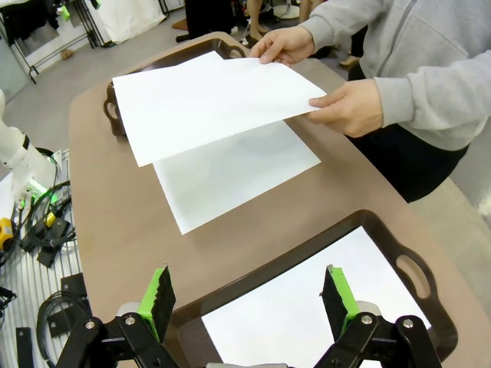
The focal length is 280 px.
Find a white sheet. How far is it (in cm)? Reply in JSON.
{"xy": [207, 180], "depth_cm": 52.9}
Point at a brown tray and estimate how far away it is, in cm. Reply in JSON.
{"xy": [188, 340], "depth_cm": 37.2}
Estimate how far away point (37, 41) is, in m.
2.74
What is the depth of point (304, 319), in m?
0.37
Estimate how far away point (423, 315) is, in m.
0.34
